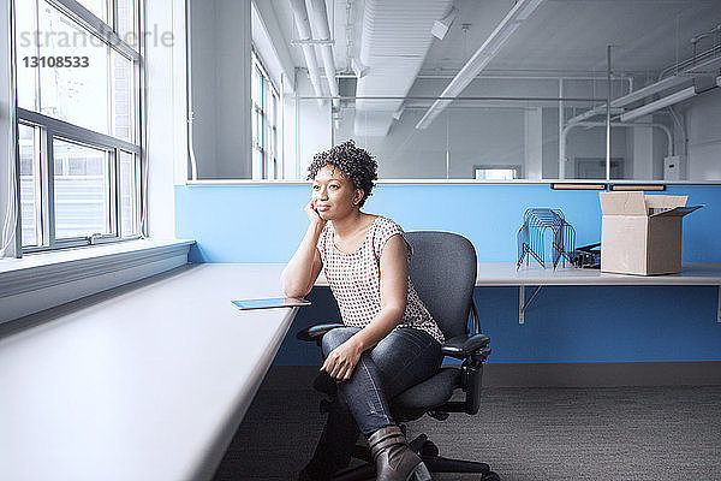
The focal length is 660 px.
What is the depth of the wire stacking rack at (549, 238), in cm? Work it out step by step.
Edge pixels: (545, 207), (545, 268)
Actual size: about 28.6 cm
Size in pixels = 268 - 207 = 61 px
Depth = focal length * actual size / size in pixels = 660 * 28.6 / 61 = 309.4 cm
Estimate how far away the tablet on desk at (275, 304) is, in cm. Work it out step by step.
Edge pixels: (232, 305), (309, 301)
Actual size: about 22.0 cm
Size in pixels = sqrt((309 - 232)^2 + (305 - 301)^2) = 77 px
Depth = focal length * actual size / size in pixels = 660 * 22.0 / 77 = 188.6 cm
